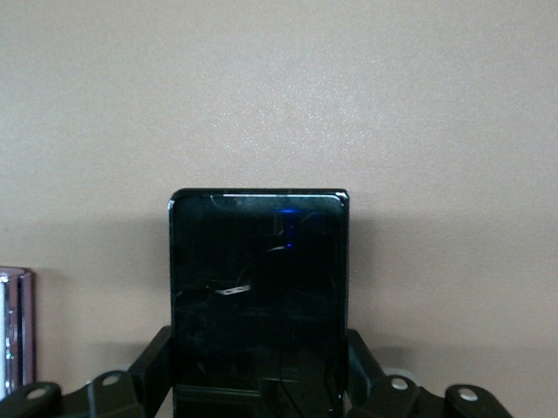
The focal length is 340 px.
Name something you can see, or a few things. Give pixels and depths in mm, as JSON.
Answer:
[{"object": "long slim black slab phone", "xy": [259, 296], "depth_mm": 130}]

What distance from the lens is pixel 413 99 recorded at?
13.3 centimetres

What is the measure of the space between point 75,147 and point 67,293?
0.063 metres

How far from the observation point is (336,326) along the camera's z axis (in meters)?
0.129

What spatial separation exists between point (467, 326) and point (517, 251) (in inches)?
1.47

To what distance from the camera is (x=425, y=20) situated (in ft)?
0.428

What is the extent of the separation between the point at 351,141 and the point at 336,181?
0.017 metres

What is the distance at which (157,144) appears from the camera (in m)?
0.139

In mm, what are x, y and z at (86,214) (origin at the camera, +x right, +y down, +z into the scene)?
(-83, 1, 142)

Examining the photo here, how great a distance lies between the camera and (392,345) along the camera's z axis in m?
0.143

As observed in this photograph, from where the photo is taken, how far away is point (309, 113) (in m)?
0.135

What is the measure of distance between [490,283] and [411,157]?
62 mm

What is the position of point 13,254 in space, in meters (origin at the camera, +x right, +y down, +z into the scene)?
(-0.116, 0.018, 0.145)

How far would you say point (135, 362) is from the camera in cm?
12.3

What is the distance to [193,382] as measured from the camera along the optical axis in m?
0.133
